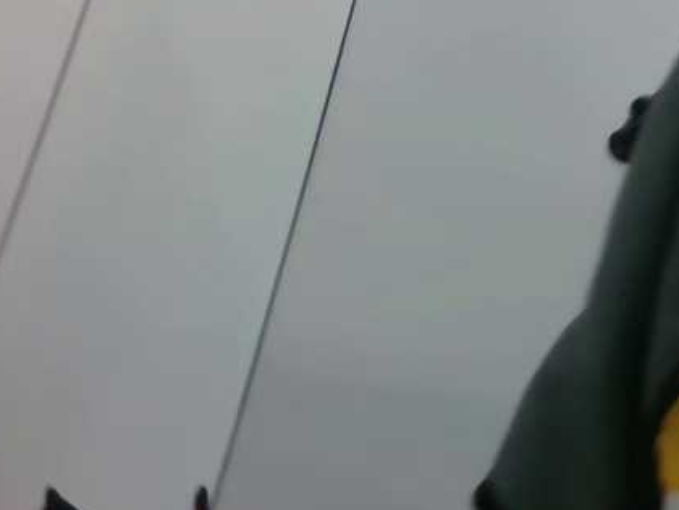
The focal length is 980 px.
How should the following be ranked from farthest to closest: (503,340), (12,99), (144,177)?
(503,340), (144,177), (12,99)

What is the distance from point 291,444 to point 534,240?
302mm

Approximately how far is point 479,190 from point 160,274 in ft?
1.093

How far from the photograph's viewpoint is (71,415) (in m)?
0.705

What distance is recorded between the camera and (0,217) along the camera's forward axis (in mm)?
603

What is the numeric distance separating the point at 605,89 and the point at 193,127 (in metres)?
0.403

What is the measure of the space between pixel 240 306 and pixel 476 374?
0.230m

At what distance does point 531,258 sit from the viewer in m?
0.931

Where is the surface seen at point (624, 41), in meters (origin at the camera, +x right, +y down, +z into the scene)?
(0.272, -0.203, 0.943)

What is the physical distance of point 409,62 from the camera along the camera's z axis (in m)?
0.983

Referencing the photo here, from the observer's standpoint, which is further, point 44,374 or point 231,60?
point 231,60

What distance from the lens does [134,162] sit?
2.359 ft

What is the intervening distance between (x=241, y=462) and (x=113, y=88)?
41.3cm

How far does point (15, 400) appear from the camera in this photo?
645 mm

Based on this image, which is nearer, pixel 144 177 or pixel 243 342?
pixel 144 177

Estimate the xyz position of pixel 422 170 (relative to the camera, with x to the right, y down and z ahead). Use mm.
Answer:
(82, -83, 967)

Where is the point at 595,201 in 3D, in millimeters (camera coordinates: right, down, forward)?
(241, -50, 924)

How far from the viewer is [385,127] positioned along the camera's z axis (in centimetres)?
98.0

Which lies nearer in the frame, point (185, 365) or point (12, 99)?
point (12, 99)

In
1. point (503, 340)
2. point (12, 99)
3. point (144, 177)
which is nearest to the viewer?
point (12, 99)

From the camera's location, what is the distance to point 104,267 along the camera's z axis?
71.0cm

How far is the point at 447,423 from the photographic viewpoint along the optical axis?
2.997 feet

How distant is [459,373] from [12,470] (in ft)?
1.402
